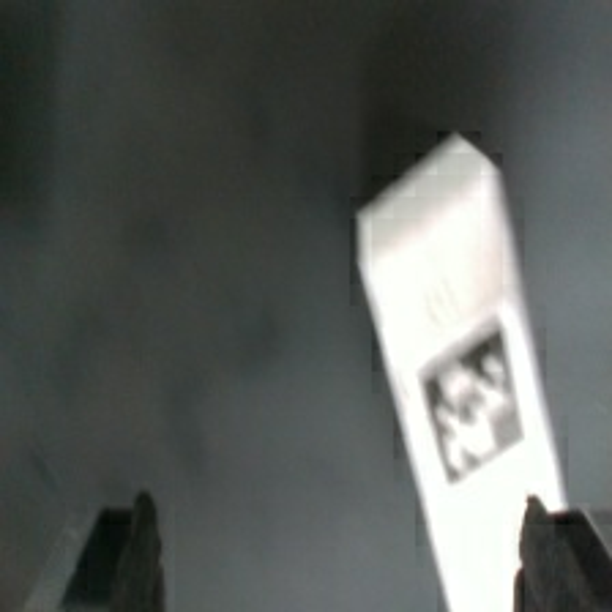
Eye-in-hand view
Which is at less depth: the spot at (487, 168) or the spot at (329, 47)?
The spot at (487, 168).
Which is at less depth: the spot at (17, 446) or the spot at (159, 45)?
The spot at (159, 45).
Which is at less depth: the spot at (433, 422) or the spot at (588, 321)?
The spot at (433, 422).
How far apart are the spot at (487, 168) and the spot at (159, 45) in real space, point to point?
9.1 centimeters.
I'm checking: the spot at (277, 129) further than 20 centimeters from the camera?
No.
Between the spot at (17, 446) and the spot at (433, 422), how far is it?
14.1 centimeters.
